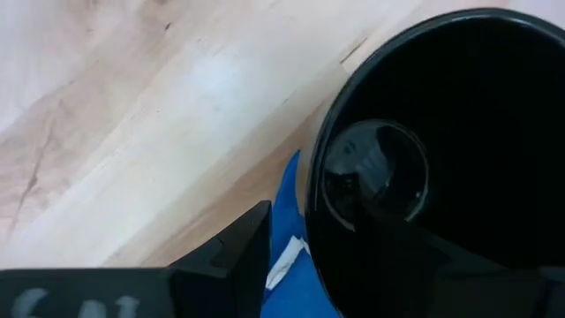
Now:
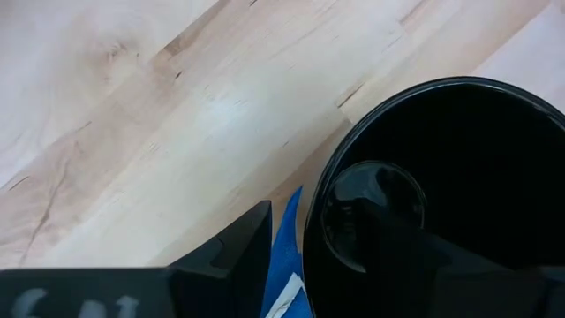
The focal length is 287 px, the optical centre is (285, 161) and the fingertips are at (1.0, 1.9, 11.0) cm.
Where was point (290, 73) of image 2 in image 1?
[289, 25]
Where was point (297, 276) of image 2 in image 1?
[297, 238]
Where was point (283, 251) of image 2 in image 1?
[284, 213]
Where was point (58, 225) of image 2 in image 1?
[47, 189]
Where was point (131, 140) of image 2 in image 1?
[120, 99]
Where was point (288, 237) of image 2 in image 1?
[288, 198]
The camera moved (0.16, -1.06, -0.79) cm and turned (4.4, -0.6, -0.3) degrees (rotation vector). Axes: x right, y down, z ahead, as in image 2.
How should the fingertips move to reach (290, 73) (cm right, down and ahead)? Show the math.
Same point in image 1: (289, 25)
Lens distortion: small
Without the rotation = (289, 25) rotated by (-4.4, 0.6, 0.3) degrees = (292, 51)
Shift in y = 51 - 73 = -22 px
Pixels from centre = 51 - 161 = -110 px
Depth = (focal length × move down - pixels from centre × move ahead) / shift = (287 × (-1.06) - (-110) × (-0.79)) / (-22) = (-304.22 - 86.9) / (-22) = -391.12 / (-22) = 17.8 cm
Right of the camera = (x - centre x) × depth / focal length = (290 - 285) × 17.8 / 287 = 0.3 cm
Down from the camera = (y - centre y) × depth / focal length = (73 - 161) × 17.8 / 287 = -5.5 cm
From the fingertips = (right, down, depth) - fingertips = (0.3, -5.5, 17.8) - (1.0, 1.9, 11.0) = (-0.7, -7.4, 6.8) cm
Between the fingers? no
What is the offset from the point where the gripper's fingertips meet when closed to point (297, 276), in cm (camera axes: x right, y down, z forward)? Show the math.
Same point in image 1: (297, 238)
Lens distortion: small
Without the rotation = (297, 238) rotated by (-4.4, 0.6, 0.3) degrees = (300, 262)
Shift in y = 262 - 276 = -14 px
Pixels from centre = 262 - 161 = 101 px
Depth = (focal length × move down - pixels from centre × move ahead) / shift = (287 × (-1.06) - 101 × (-0.79)) / (-14) = (-304.22 - (-79.79)) / (-14) = -224.43 / (-14) = 16.0 cm
Right of the camera = (x - centre x) × depth / focal length = (297 - 285) × 16.0 / 287 = 0.7 cm
Down from the camera = (y - centre y) × depth / focal length = (276 - 161) × 16.0 / 287 = 6.4 cm
From the fingertips = (right, down, depth) - fingertips = (0.7, 6.4, 16.0) - (1.0, 1.9, 11.0) = (-0.3, 4.5, 5.0) cm
Between the fingers? no
